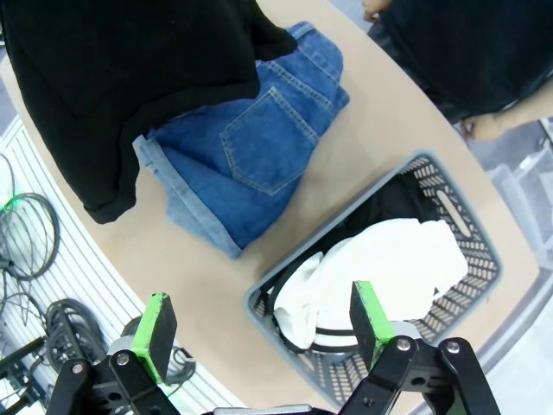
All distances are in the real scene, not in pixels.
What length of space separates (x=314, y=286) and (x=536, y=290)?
5.997 feet

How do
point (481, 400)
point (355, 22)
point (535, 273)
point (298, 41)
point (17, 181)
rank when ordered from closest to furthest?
point (481, 400) → point (298, 41) → point (535, 273) → point (17, 181) → point (355, 22)

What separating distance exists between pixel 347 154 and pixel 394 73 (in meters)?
0.174

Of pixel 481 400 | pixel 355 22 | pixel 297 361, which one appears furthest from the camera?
pixel 355 22

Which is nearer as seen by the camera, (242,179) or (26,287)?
(242,179)

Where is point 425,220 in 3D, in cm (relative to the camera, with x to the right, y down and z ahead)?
(20.1, 0.7, 39.2)

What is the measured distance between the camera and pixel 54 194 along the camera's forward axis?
63.0cm

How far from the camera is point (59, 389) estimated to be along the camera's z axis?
7.0 centimetres

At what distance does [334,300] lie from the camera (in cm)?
35.9

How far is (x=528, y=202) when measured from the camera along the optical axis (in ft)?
4.350

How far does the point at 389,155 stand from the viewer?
47.8 cm

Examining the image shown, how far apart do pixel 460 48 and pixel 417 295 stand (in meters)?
0.447

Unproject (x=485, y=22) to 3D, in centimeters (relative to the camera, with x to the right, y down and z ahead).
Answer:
(34.6, -31.9, 36.6)

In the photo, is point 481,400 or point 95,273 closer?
point 481,400

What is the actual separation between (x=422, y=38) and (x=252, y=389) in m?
0.721

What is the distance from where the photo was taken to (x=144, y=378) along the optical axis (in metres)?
0.082

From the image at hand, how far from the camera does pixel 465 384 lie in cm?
7.1

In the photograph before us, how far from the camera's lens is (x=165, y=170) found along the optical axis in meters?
0.422

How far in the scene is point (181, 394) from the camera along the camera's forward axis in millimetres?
629

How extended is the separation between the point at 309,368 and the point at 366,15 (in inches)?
28.94

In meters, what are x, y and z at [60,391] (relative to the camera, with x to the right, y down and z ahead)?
(-0.067, 0.055, 0.070)

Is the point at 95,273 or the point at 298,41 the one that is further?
the point at 95,273

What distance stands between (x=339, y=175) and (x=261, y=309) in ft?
0.763
